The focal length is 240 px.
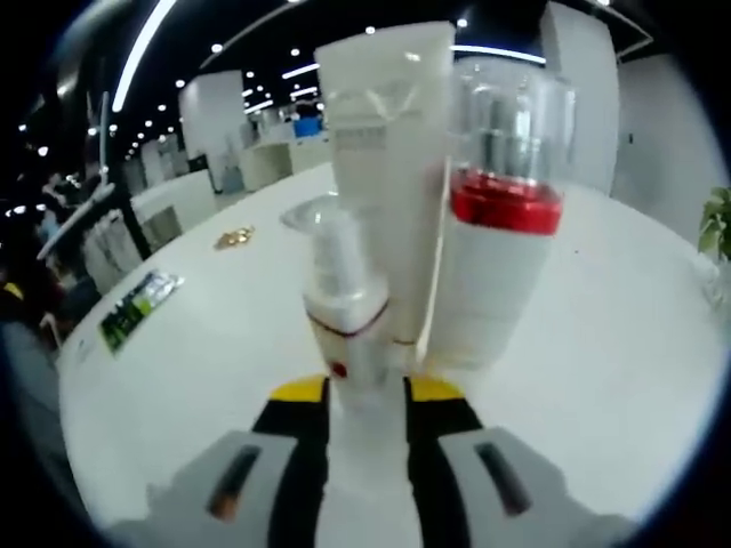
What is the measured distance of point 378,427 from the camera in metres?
0.123

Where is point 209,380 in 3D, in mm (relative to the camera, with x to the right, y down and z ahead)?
(-128, 89, 149)

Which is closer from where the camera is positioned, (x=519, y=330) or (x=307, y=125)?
(x=519, y=330)

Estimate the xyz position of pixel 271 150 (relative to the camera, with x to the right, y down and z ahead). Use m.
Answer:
(-1.467, -1.862, 3.125)

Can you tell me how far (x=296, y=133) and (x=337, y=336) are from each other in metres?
3.098

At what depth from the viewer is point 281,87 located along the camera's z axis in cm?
401.1

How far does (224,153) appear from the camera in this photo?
3.419 m

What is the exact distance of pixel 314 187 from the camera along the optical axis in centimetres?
53.6

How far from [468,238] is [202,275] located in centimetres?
32.9

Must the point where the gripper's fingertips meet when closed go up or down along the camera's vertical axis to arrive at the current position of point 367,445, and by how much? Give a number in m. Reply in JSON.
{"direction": "down", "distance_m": 0.047}

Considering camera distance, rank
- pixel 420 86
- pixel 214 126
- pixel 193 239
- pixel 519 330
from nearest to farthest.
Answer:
pixel 420 86, pixel 519 330, pixel 193 239, pixel 214 126

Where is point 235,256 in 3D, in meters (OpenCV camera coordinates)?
(-0.187, -0.022, 0.306)

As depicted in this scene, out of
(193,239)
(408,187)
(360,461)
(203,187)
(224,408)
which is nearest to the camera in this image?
(408,187)

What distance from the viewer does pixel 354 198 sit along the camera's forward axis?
0.295ft

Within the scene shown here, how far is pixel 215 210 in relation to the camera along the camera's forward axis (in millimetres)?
1695

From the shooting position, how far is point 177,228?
145.8cm

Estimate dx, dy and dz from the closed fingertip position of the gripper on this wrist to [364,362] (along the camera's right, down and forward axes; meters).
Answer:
(-0.012, -0.019, -0.038)

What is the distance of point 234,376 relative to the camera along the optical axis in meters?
0.155

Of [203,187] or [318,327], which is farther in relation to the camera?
[203,187]

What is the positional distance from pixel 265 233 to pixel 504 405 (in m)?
0.376

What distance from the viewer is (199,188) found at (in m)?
1.491

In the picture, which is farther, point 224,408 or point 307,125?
point 307,125

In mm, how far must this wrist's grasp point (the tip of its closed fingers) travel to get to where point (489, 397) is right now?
76

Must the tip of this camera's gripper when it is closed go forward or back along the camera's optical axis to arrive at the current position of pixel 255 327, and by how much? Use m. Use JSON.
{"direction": "forward", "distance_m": 0.070}

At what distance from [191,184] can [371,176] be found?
79.55 inches

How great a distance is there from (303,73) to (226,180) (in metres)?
3.180

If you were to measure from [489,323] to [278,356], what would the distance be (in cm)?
15.5
